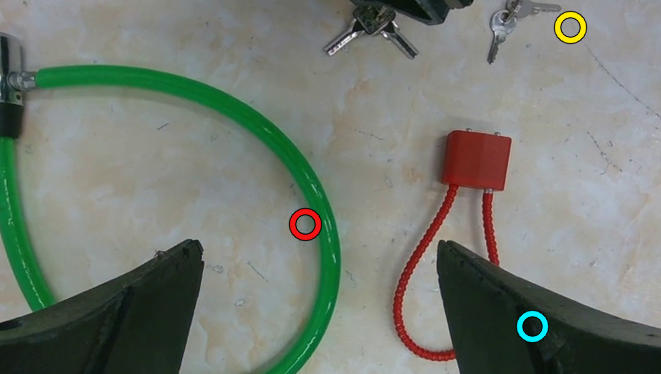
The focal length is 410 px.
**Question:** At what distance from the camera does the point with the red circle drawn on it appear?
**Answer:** 0.243 m.

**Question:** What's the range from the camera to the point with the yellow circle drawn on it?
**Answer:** 0.250 m.

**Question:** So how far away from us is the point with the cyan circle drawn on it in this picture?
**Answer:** 0.084 m.

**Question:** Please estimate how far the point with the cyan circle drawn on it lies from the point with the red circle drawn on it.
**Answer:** 0.170 m.

